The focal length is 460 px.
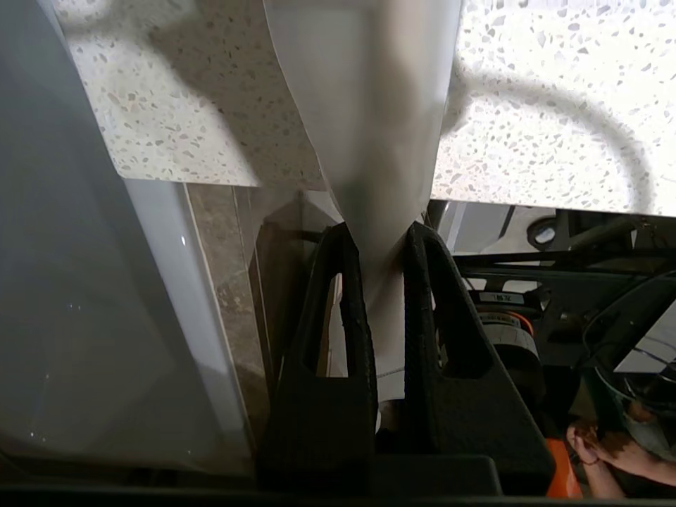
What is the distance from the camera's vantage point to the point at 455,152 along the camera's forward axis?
0.235m

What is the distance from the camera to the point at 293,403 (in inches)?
3.17

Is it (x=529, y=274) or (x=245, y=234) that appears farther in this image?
(x=245, y=234)

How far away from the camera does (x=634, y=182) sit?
24.1cm

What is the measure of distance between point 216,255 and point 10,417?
3.312 feet

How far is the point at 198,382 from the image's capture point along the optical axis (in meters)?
1.026

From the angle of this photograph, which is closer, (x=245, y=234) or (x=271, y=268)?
(x=245, y=234)

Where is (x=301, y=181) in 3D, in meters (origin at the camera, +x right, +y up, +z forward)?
(-0.021, 0.040, 0.256)

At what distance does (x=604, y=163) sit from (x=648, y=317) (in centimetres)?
27.1

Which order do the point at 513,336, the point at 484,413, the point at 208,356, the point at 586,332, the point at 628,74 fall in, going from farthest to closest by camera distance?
1. the point at 208,356
2. the point at 586,332
3. the point at 513,336
4. the point at 628,74
5. the point at 484,413

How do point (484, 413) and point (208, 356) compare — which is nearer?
point (484, 413)

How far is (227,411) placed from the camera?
1028 mm

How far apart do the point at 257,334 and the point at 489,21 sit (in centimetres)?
71.7

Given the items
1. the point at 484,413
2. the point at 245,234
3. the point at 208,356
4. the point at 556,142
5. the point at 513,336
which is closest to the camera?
the point at 484,413

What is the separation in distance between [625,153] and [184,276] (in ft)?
1.952

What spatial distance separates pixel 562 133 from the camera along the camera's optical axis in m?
0.223

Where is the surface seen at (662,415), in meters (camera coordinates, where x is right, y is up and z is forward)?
(0.399, -0.199, 0.552)

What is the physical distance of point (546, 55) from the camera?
0.197 meters

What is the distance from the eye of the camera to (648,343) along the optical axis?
0.441 metres

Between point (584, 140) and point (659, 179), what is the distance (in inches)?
2.02

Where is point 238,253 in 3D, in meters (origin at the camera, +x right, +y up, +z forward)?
(-0.148, 0.001, 0.682)

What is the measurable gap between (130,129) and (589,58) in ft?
0.728

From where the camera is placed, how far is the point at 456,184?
250mm
